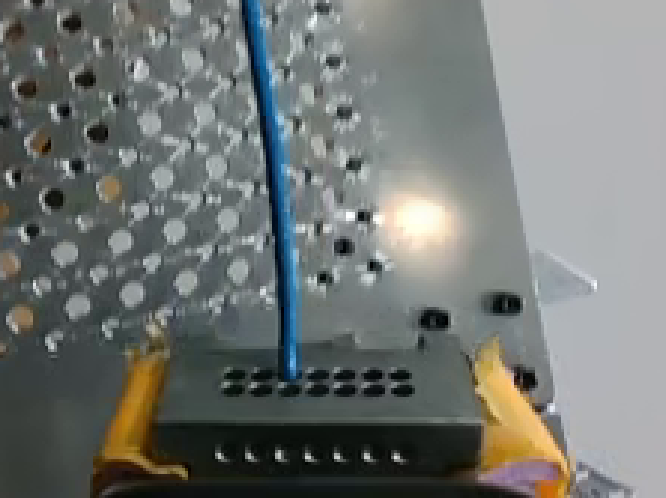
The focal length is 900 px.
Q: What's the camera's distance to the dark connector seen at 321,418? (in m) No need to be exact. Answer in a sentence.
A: The camera is separated from the dark connector seen at 321,418 by 0.11 metres.
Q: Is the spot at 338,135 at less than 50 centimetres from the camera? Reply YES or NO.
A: YES
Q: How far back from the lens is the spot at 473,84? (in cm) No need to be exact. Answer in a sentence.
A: Along the camera's viewing axis, the spot at 473,84 is 35 centimetres out.
